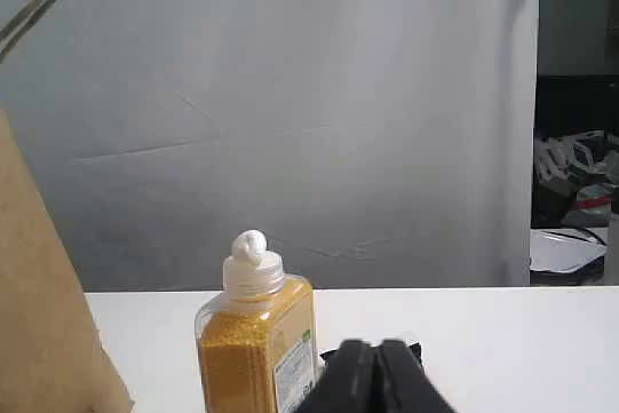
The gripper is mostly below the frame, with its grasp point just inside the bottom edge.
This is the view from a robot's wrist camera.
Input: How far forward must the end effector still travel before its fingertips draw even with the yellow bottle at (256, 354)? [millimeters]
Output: 221 mm
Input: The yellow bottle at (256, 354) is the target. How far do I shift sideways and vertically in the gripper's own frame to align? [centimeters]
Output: left 7.0 cm, then down 11.7 cm
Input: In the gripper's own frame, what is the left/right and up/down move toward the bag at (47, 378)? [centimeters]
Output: left 18.8 cm, then down 11.5 cm
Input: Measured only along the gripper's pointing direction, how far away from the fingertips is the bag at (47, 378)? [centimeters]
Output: 19.2 cm
